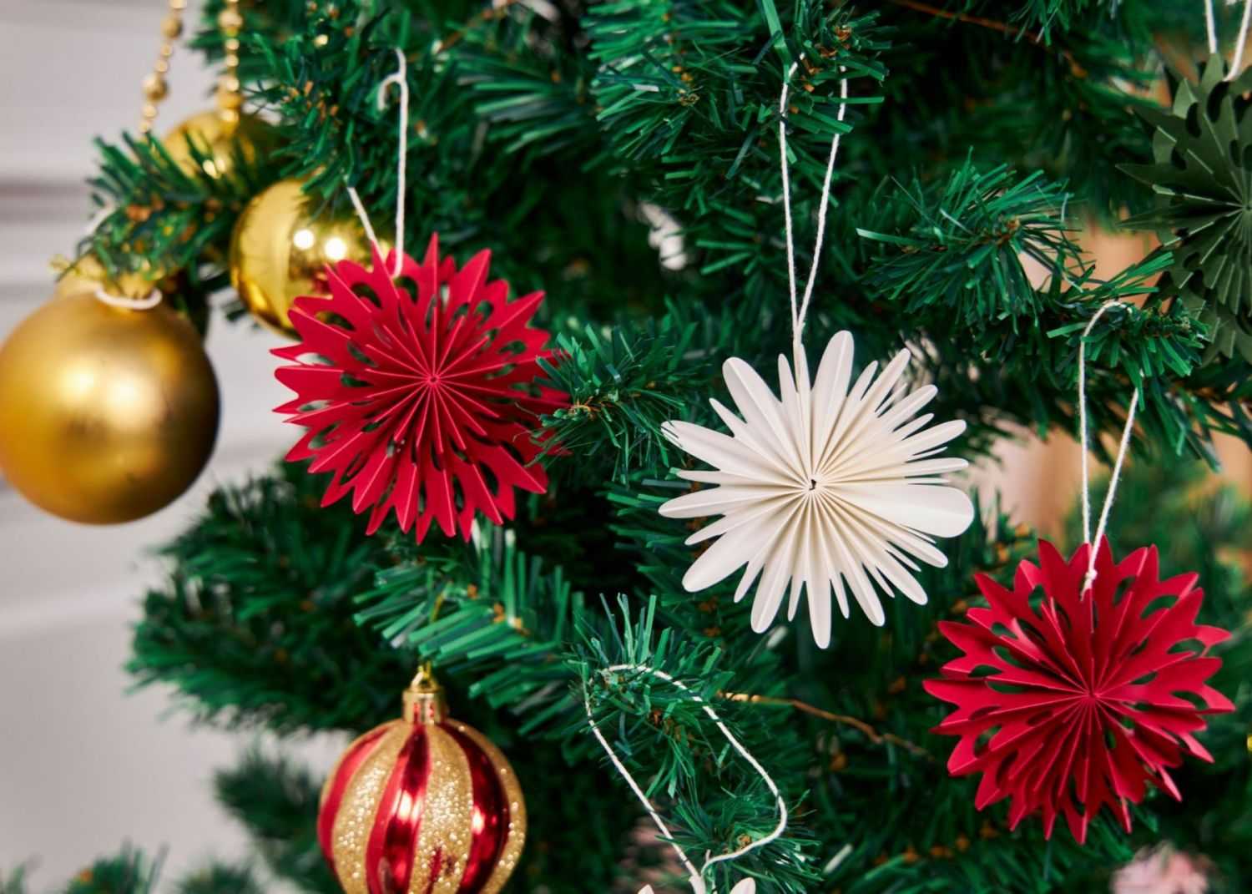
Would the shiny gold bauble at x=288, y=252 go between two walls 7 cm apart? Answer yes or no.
Yes.
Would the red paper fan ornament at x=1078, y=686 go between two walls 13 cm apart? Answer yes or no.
Yes.
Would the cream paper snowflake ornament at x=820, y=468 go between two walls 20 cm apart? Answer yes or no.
Yes.
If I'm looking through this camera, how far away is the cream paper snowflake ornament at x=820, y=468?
The estimated depth of the cream paper snowflake ornament at x=820, y=468 from the camera is 47.0 cm.
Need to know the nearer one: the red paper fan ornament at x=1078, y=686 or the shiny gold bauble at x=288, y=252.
Out of the red paper fan ornament at x=1078, y=686 and the shiny gold bauble at x=288, y=252, closest to the camera is the red paper fan ornament.
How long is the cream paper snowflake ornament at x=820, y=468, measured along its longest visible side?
The longest measurement of the cream paper snowflake ornament at x=820, y=468 is around 16.9 cm.
